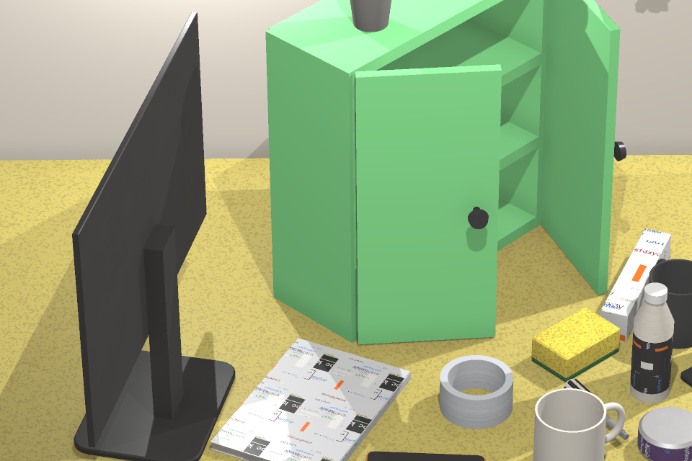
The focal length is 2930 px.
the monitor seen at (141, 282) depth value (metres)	3.69
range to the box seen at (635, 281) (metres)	4.01
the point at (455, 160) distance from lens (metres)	3.80
